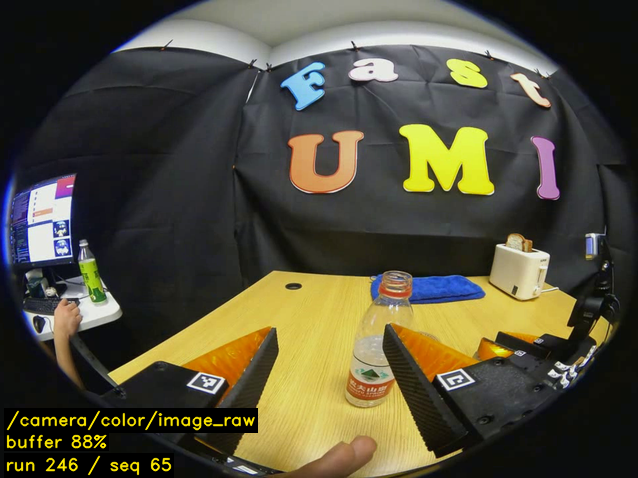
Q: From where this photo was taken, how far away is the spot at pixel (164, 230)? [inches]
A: approximately 23.8 inches
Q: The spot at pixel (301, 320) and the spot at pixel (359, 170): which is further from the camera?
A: the spot at pixel (359, 170)
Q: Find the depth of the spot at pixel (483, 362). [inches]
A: approximately 2.3 inches
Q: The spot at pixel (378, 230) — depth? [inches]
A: approximately 27.3 inches
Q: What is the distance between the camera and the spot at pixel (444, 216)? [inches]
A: approximately 24.2 inches
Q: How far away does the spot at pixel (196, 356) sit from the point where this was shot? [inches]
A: approximately 10.4 inches
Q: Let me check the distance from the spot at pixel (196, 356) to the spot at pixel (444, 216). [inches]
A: approximately 31.3 inches
